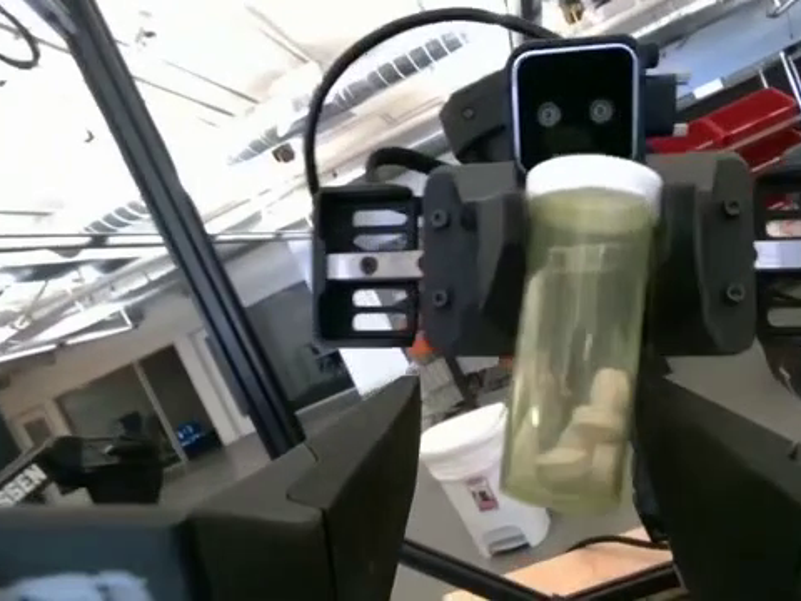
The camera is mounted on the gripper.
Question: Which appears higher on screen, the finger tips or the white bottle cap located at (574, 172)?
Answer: the white bottle cap located at (574, 172)

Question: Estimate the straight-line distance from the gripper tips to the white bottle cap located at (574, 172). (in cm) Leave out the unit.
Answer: 4.5

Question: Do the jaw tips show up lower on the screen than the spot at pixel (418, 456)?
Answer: no

